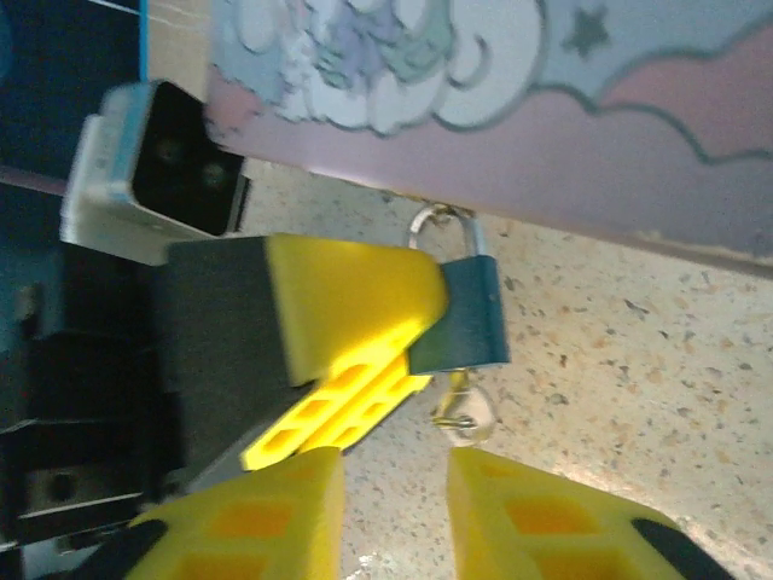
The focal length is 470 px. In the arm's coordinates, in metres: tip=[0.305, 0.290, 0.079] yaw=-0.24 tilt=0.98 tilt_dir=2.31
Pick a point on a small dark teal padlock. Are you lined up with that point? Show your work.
Small dark teal padlock: at (471, 320)
Going straight down, the gripper lands at: (577, 416)
Error right in the picture ≈ 0.001 m
Error up in the picture ≈ 0.029 m
Picture right, in the arm's axes = (cos(yaw), sin(yaw)) = (cos(-0.24), sin(-0.24)) = (0.971, -0.238)
Picture up, in the arm's axes = (-sin(yaw), cos(yaw)) = (0.238, 0.971)
Move = error right × picture right + error up × picture up = 0.001 × (0.971, -0.238) + 0.029 × (0.238, 0.971) = (0.008, 0.028) m
New position = tip + move = (0.305, 0.290) + (0.008, 0.028) = (0.313, 0.318) m
Distance to move = √(0.008² + 0.028²) = 0.029 m
Lined up (within 0.02 m)? 0.029 ≥ 0.02, so no
